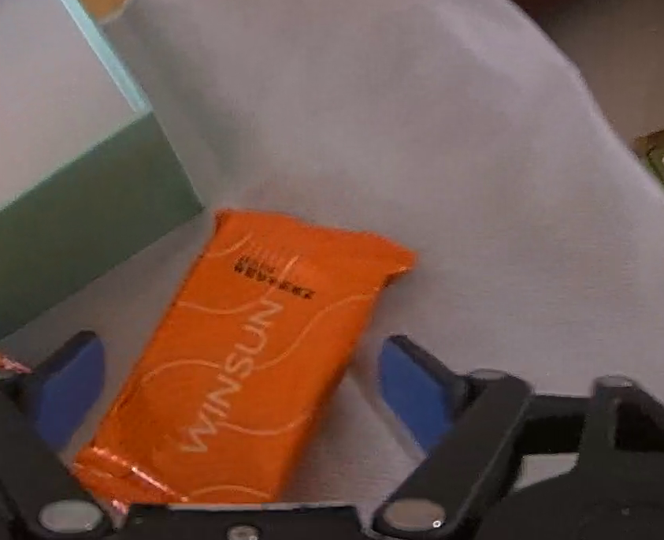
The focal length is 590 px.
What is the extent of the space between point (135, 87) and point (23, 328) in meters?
0.101

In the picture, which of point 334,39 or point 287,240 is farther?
point 334,39

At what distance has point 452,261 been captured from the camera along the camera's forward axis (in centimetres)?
19.4

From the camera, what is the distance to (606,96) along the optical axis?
81.7 centimetres

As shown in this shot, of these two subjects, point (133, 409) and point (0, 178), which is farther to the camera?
point (0, 178)

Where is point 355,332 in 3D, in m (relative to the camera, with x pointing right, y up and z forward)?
(0.007, -0.018, 0.168)

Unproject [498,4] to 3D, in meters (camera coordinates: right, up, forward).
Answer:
(0.084, 0.123, 0.251)

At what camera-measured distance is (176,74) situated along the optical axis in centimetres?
24.2

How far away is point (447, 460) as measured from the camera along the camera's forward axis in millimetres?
72

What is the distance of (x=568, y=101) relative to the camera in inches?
8.59

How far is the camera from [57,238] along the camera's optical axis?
175 mm

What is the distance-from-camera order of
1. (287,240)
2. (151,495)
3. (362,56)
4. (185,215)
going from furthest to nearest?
(362,56) > (185,215) > (287,240) > (151,495)

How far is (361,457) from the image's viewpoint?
0.169m

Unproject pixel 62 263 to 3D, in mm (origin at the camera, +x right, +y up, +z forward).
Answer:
(-91, 1, 185)

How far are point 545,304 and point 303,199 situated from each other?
0.092 meters

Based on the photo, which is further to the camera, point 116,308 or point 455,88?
point 455,88

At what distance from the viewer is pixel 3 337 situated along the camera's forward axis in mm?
195

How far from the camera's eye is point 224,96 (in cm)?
23.3

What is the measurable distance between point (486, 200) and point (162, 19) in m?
0.178

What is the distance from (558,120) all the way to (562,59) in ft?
0.140

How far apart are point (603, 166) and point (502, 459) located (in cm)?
16.5

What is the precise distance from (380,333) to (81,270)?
106 millimetres

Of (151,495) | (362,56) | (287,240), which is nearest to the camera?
(151,495)
